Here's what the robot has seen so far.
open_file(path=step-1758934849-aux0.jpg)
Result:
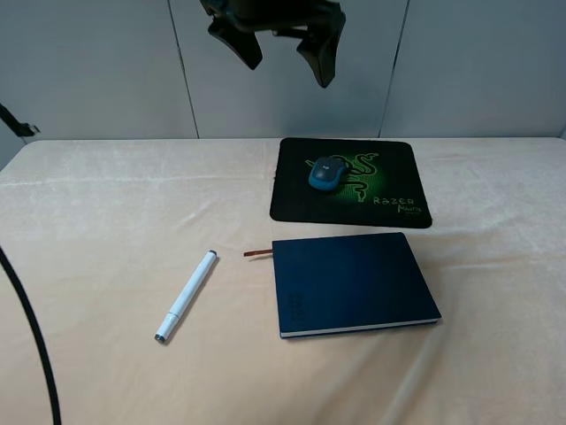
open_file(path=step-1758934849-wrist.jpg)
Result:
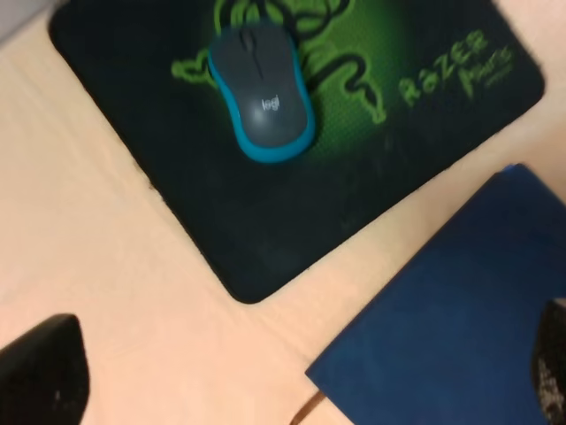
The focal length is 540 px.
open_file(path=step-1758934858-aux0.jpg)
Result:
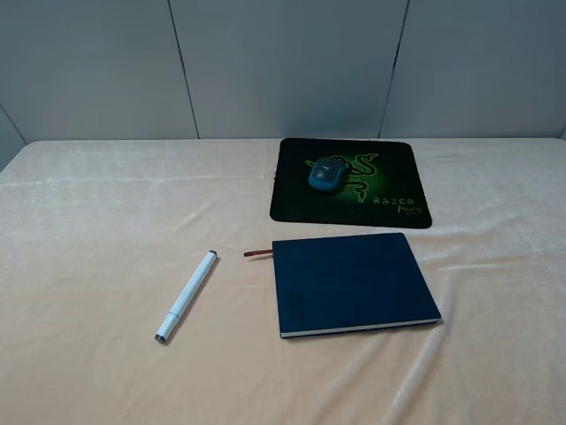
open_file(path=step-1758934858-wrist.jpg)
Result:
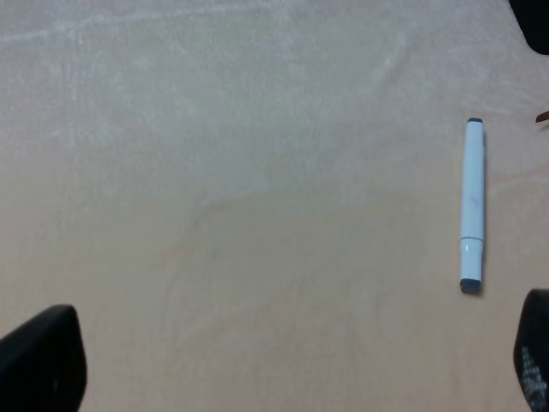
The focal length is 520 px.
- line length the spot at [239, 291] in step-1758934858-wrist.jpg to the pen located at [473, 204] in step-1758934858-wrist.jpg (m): 0.188
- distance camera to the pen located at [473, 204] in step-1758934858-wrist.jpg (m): 0.398
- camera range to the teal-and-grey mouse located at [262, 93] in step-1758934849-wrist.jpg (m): 0.343
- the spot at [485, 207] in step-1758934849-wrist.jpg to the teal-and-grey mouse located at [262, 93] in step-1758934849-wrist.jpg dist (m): 0.174
